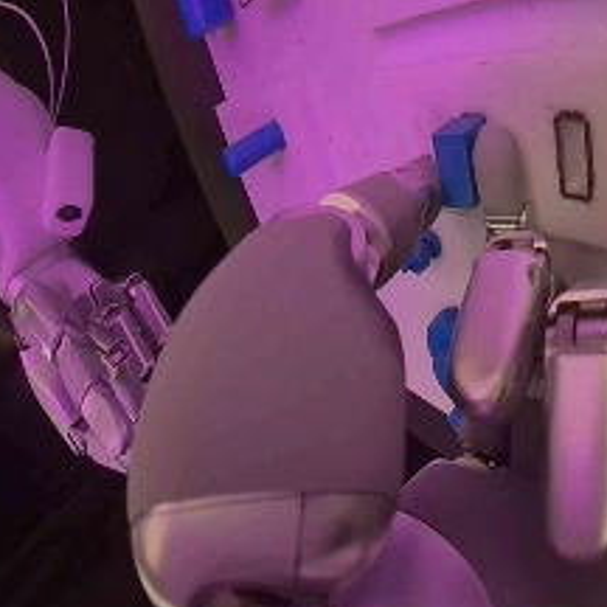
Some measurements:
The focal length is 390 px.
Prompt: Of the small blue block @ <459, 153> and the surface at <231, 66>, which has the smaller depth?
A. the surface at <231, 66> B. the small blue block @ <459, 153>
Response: B

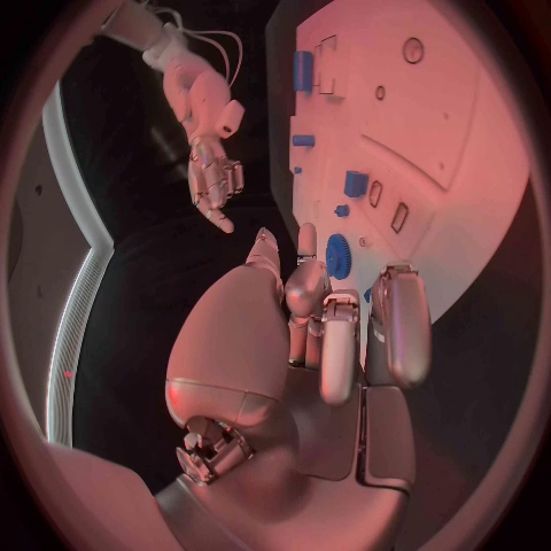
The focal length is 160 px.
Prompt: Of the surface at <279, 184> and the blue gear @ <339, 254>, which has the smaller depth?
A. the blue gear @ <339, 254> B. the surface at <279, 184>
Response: A

